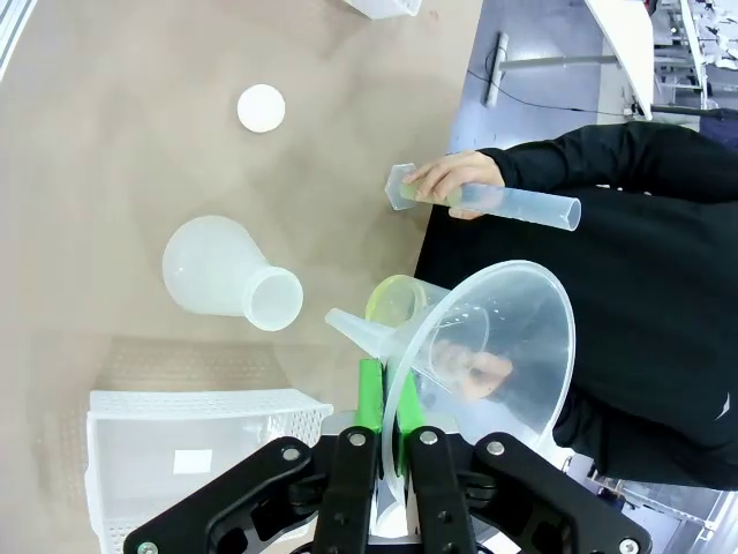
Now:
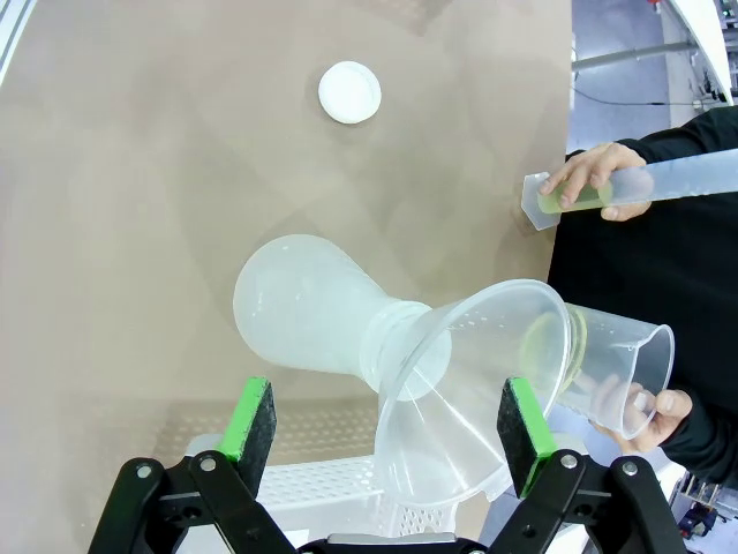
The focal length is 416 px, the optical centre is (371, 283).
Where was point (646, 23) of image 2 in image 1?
[585, 32]
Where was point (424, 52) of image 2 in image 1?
[327, 74]
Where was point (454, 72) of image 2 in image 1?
[351, 90]
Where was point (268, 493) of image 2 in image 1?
[186, 409]
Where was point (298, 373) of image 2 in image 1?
[207, 320]
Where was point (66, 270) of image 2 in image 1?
[42, 234]
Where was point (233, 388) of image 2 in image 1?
[159, 328]
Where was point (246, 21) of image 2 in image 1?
[188, 46]
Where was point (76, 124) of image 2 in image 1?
[56, 122]
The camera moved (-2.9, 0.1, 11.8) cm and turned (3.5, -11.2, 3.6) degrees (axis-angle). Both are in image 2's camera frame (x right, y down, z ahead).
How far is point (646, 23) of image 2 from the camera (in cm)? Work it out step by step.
Same point in image 1: (585, 32)
Lens distortion: too large to triangulate
Depth by eye ≈ 234.9 cm
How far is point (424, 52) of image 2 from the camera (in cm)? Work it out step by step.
Same point in image 1: (327, 74)
Lens distortion: too large to triangulate
Depth by eye ≈ 36.5 cm
